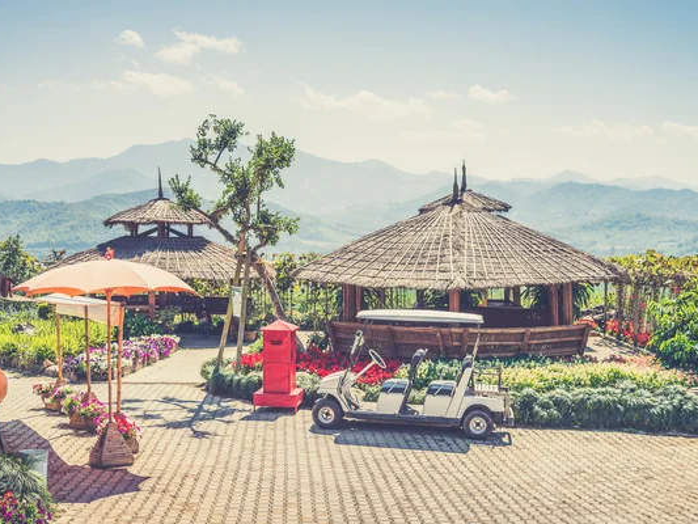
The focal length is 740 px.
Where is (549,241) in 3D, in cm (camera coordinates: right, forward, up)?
(537, 1974, 54)

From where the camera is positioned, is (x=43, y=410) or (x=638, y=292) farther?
(x=638, y=292)

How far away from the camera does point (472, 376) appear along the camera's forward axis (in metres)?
12.5

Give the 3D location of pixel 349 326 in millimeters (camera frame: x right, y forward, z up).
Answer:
(1, 18017, -1582)

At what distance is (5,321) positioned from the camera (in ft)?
76.2

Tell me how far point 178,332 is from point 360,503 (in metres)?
17.1

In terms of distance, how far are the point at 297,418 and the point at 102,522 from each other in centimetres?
550

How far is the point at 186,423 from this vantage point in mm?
12822

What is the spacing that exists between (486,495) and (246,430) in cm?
458

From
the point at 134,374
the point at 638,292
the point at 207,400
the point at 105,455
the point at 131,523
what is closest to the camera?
the point at 131,523

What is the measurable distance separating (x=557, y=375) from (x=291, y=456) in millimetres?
5947

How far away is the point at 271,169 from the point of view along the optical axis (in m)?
15.6

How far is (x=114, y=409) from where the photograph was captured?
535 inches

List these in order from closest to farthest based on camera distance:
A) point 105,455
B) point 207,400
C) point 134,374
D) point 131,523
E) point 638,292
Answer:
point 131,523
point 105,455
point 207,400
point 134,374
point 638,292

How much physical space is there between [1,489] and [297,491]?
3415 millimetres

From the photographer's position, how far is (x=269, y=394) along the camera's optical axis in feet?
45.0

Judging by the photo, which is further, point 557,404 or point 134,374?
point 134,374

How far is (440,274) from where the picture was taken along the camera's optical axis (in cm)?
1698

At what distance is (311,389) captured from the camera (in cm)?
1417

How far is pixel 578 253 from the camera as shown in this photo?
19.5m

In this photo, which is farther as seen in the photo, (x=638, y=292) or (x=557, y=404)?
(x=638, y=292)

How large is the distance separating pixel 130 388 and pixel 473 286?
780 cm

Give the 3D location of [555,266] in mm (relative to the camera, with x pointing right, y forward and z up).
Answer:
(5085, 18083, -113)
